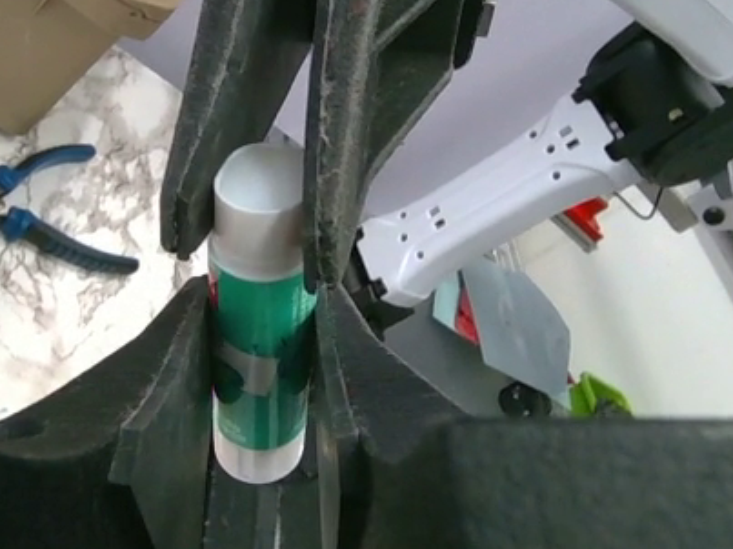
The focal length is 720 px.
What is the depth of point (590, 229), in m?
1.510
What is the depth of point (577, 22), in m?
0.739
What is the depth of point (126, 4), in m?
0.446
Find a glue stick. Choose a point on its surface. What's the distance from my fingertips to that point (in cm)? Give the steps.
Where the fingertips would meet: pixel (264, 293), depth ≈ 14.9 cm
Glue stick: pixel (261, 302), depth ≈ 11.6 cm
Forward = object depth - fingertip depth = 11.6 - 14.9 = -3.3 cm
Right of the fingertips ≈ 0.1 cm
Down from the fingertips ≈ -0.3 cm
Total distance = sqrt(forward^2 + right^2 + down^2) = sqrt((-3.3)^2 + 0.1^2 + (-0.3)^2) = 3.3 cm
